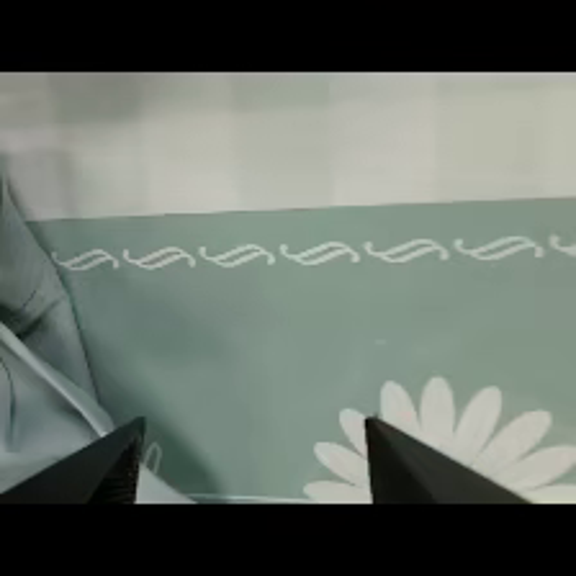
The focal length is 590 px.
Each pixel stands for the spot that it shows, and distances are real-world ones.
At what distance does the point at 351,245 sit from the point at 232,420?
95mm

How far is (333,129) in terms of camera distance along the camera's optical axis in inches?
9.28

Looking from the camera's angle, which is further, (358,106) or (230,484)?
(230,484)

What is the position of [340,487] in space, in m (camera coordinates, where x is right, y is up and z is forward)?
(0.041, -0.075, 0.266)

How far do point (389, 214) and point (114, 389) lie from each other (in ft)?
0.483

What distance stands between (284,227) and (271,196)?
0.014m

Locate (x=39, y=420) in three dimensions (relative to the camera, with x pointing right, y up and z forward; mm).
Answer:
(-103, -48, 290)

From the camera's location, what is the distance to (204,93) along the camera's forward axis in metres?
0.242

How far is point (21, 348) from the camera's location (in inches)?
10.85

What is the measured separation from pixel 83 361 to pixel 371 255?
0.141m

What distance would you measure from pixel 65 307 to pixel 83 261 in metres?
0.024

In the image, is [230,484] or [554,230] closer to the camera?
[554,230]

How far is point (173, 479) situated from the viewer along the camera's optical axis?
0.282 meters

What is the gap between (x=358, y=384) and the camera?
255mm

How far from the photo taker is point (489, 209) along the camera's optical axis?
0.231m

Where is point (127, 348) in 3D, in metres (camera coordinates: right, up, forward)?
(-0.057, -0.012, 0.272)

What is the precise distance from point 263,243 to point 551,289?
0.116 metres

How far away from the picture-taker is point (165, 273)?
10.27 inches

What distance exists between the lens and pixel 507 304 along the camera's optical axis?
9.30 inches

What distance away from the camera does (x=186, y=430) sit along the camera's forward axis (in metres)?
0.276

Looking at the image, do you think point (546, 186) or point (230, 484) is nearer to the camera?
point (546, 186)
